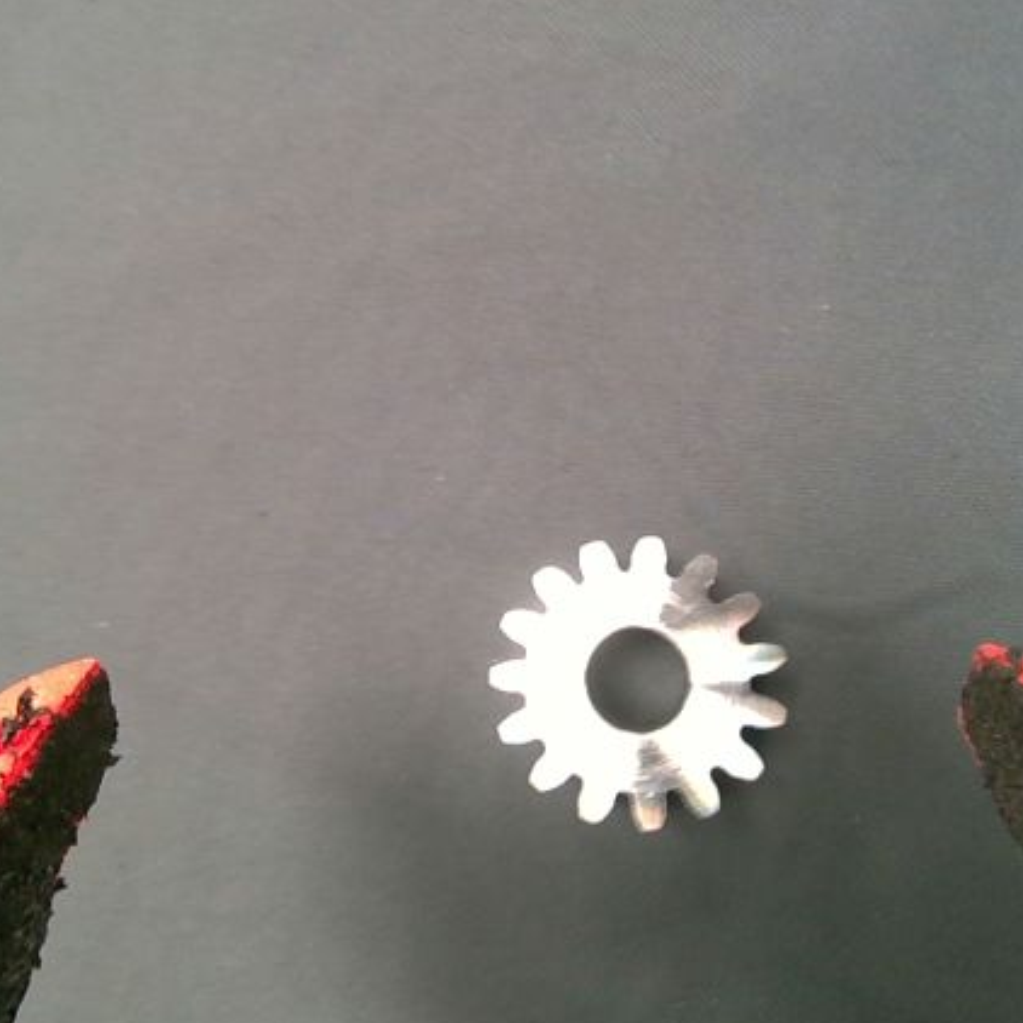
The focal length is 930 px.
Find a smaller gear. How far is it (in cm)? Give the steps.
Position in the image: (677, 755)
Edge pixels: (637, 541), (637, 827)
Apparent span = 827 - 541 = 286 px
Physical span ≈ 4.6 cm
Depth = focal length · physical span / apparent span = 930 · 4.6 / 286 = 15.0 cm
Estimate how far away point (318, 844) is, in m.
0.163
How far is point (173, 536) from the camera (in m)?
0.180
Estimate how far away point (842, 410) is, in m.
0.162
